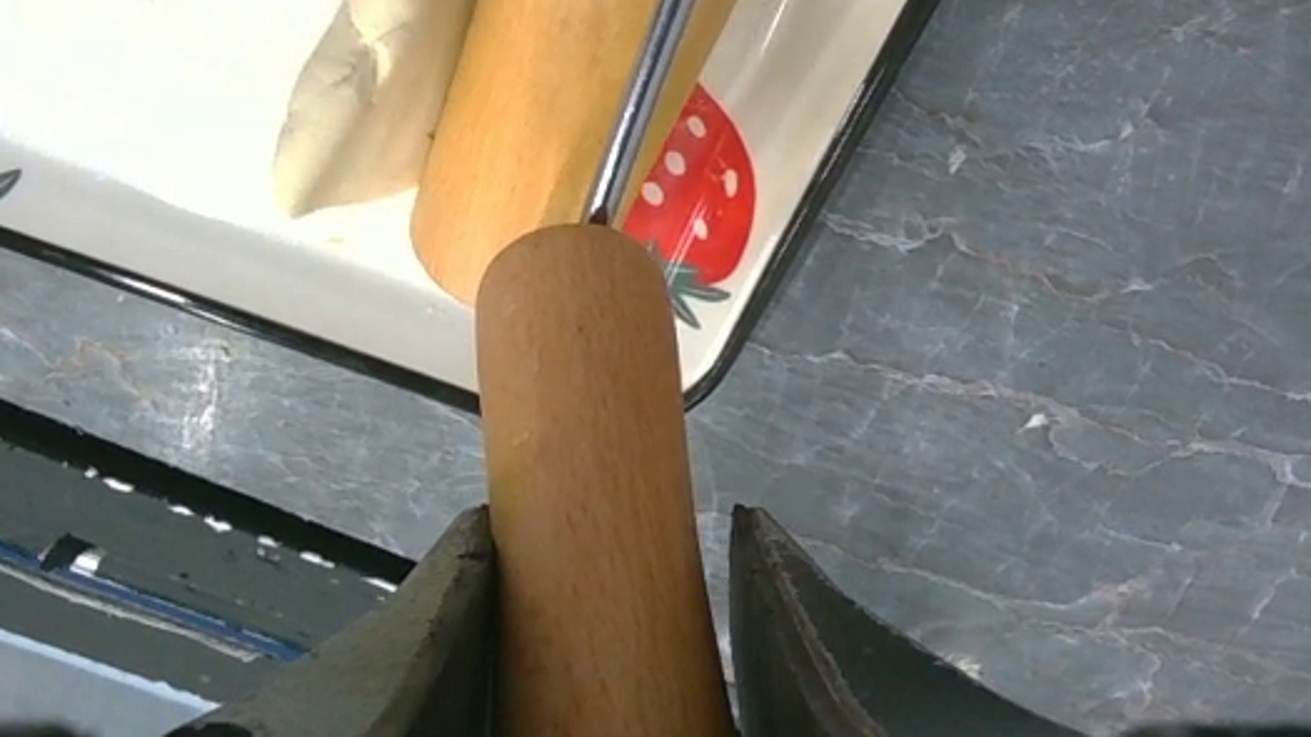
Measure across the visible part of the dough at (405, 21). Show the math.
Real size ≈ 2.0 cm
Endpoints: (342, 1), (463, 39)
Apparent size = sqrt((463 - 342)^2 + (39 - 1)^2) = 127 px
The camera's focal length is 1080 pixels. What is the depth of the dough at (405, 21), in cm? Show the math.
Distance = focal length * real size / apparent size = 1080 * 2.0 / 127 = 17.0 cm
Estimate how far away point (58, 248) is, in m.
0.267
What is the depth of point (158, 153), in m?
0.251
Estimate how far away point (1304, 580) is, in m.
0.296
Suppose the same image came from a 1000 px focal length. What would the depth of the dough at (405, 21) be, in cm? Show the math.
Distance = focal length * real size / apparent size = 1000 * 2.0 / 127 = 15.7 cm
